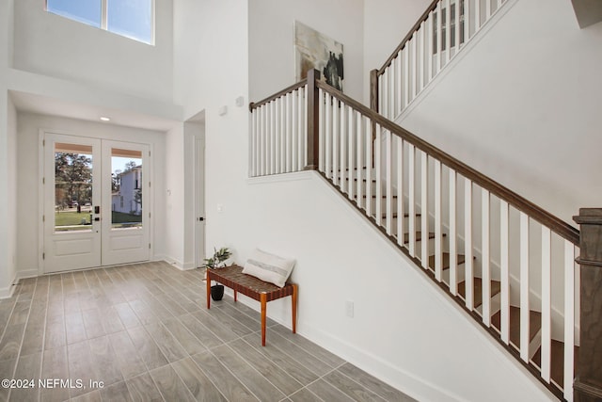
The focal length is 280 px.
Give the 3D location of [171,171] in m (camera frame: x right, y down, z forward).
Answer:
(-2.58, -0.58, 5.60)

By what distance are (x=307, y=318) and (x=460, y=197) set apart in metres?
1.95

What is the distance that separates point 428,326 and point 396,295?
264mm

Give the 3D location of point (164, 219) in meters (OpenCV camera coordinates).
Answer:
(-2.87, 0.39, 5.88)

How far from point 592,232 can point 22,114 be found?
266 inches

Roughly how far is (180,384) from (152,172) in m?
4.71

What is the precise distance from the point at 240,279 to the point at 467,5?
350 centimetres

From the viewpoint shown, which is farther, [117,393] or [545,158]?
[545,158]

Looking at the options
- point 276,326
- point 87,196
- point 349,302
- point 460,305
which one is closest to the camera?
point 460,305

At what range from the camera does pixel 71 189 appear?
4.89 meters

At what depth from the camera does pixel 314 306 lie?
2.63m

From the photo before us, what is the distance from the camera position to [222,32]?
3926 mm

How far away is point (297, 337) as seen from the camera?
2.70 metres

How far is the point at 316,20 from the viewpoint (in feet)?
13.7

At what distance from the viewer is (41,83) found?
3830mm

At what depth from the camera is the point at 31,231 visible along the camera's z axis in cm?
458

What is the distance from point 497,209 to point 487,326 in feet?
4.55

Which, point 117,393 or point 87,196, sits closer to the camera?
point 117,393

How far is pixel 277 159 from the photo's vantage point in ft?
10.1

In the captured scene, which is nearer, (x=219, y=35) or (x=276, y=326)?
(x=276, y=326)

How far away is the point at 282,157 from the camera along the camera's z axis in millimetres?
2998

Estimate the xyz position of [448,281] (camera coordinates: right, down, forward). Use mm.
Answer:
(1160, 630, 2213)

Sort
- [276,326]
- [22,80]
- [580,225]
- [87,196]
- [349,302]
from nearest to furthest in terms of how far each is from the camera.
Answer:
[580,225]
[349,302]
[276,326]
[22,80]
[87,196]
